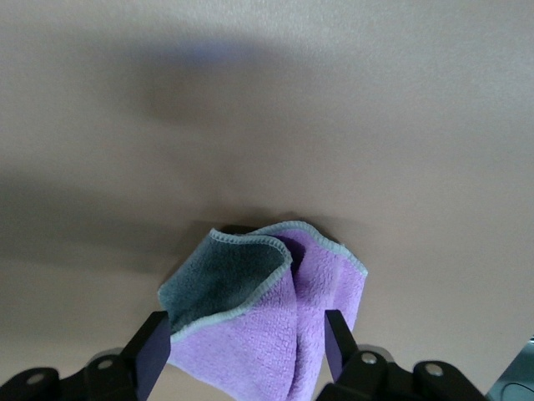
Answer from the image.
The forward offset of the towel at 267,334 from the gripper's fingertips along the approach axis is 1.8 cm.
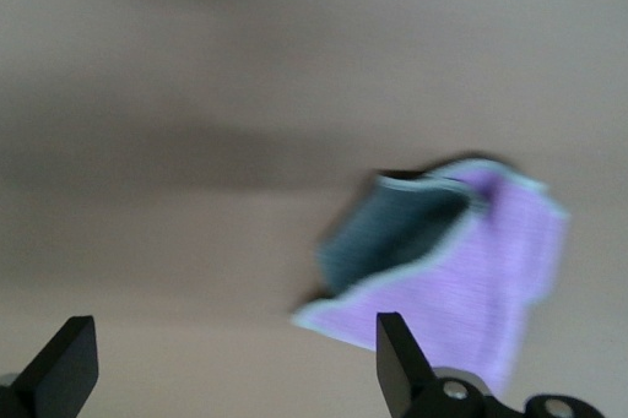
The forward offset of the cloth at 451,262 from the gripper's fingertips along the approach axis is 7.5 cm.
